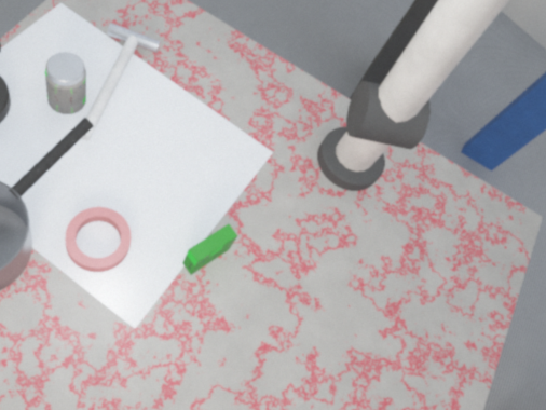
1. Give me the range from the camera to the box @ (209, 249). I need it in inches. Reply in plain English.
From the lens, the box @ (209, 249) is about 37.7 inches away.
2. Which is at less depth: point (21, 200) or point (236, 12)? Reply in plain English.
Between point (21, 200) and point (236, 12), the lens is nearest to point (21, 200).
3. Please report the distance between the lens and the hammer @ (118, 69). I need it in inches. Reply in plain English.
By my estimate, the hammer @ (118, 69) is 43.6 inches from the camera.
